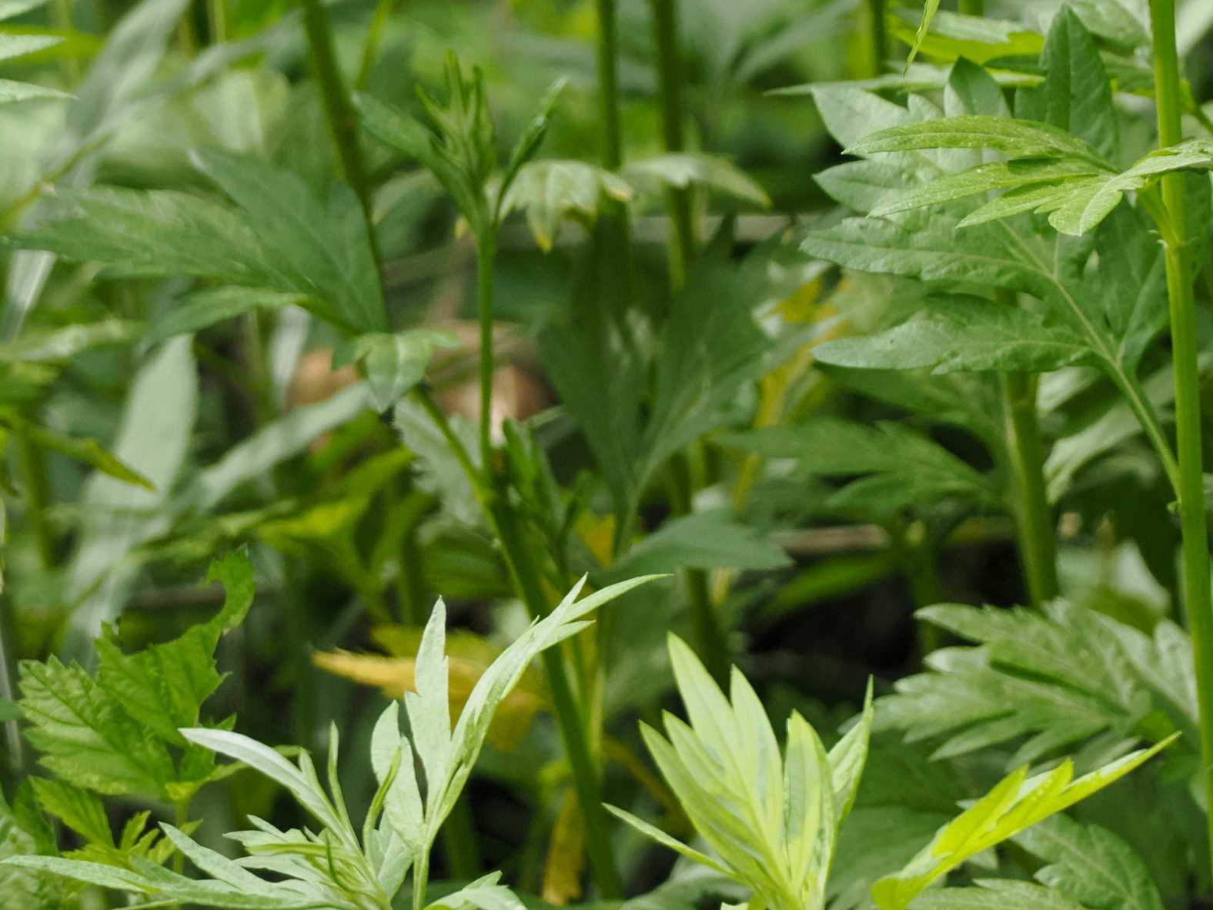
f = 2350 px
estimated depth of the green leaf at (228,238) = 53 cm
